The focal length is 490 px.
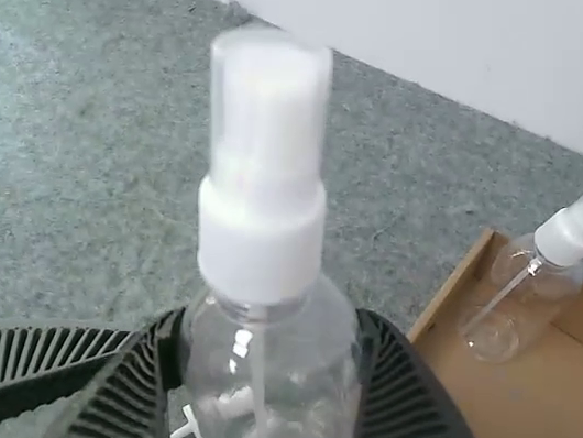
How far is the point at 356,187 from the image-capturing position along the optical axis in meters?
0.39

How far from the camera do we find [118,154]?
1.291 feet

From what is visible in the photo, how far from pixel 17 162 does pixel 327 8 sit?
0.30 meters

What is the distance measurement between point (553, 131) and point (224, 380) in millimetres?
424

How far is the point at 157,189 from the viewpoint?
37.5cm

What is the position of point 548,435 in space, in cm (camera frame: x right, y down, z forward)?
(15.4, 13.0, 29.6)

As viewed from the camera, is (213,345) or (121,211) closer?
(213,345)

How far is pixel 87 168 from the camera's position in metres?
0.39

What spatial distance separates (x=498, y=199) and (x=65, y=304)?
0.33 metres

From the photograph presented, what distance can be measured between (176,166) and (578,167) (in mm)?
337

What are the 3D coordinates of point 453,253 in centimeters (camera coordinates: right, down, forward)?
(11.8, 2.5, 36.1)

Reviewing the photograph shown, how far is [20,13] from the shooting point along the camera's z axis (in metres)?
0.50

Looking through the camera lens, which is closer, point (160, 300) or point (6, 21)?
point (160, 300)

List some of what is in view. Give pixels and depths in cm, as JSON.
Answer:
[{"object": "bottle", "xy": [264, 391], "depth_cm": 11.1}]

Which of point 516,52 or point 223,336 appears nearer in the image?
point 223,336

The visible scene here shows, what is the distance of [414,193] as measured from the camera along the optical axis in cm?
38.9

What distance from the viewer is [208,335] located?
0.364ft

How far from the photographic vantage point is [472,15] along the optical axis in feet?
1.34
